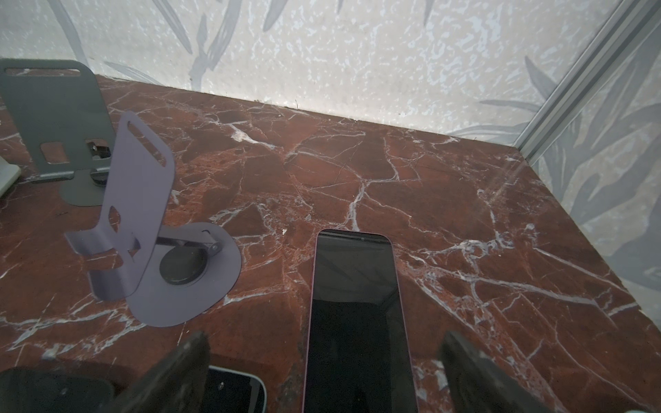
Which horizontal and vertical shift centers the end effector on the lavender stand at (140, 214)? Answer in a sentence.

For a straight-on approach to the lavender stand at (140, 214), shift the end effector 9.9 centimeters left and 3.0 centimeters up.

Give the fingertip-relative position of the dark grey stand at (53, 117), gripper frame. Answer in a sentence.

The hand-frame displacement from the fingertips to the dark grey stand at (53, 117) is 20.9 centimeters left, 6.7 centimeters up and 12.4 centimeters forward.

gripper has to go right for the phone at (354, 286)? Return a boolean.

true

Tell me how much farther the gripper must advance to line up with the phone at (354, 286). Answer in a sentence.

Measured along the approach axis, the fingertips are short of the phone at (354, 286) by 7.9 centimeters.

